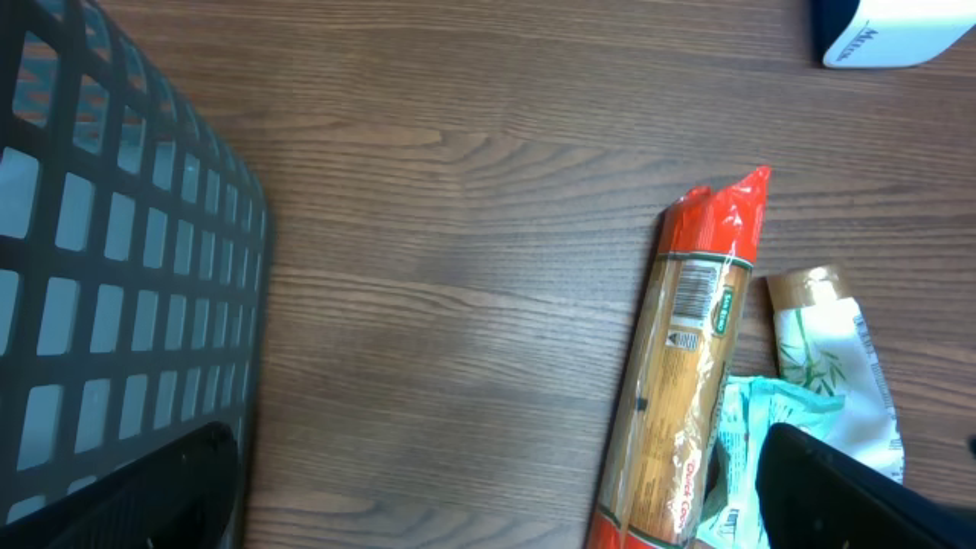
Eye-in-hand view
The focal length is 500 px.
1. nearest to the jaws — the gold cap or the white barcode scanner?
gold cap
